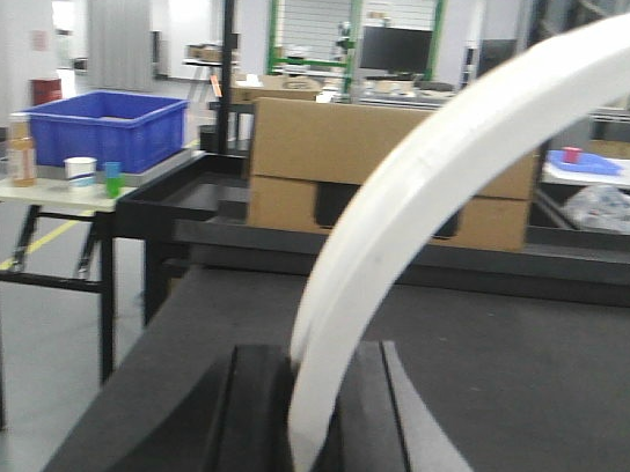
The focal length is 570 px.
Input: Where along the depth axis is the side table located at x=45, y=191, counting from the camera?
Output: 142.0 centimeters
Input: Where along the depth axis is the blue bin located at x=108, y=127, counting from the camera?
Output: 147.8 centimeters
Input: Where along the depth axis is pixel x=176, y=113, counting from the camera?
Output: 175.9 centimeters
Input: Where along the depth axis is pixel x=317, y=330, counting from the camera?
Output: 8.2 centimeters
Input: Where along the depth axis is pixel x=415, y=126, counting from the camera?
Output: 92.8 centimeters
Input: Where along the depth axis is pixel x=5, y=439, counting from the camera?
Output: 151.7 centimeters
